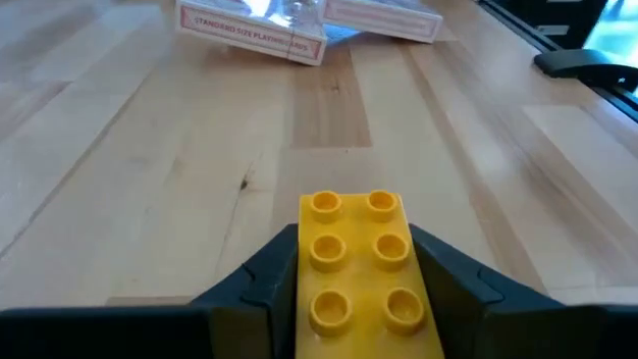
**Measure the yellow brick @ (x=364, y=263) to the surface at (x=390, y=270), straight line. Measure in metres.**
0.007

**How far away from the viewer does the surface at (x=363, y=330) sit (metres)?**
0.072

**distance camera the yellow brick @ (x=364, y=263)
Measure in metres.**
0.084

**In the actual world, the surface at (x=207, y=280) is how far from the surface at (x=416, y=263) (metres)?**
0.054

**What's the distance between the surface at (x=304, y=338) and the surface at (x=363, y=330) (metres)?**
0.013

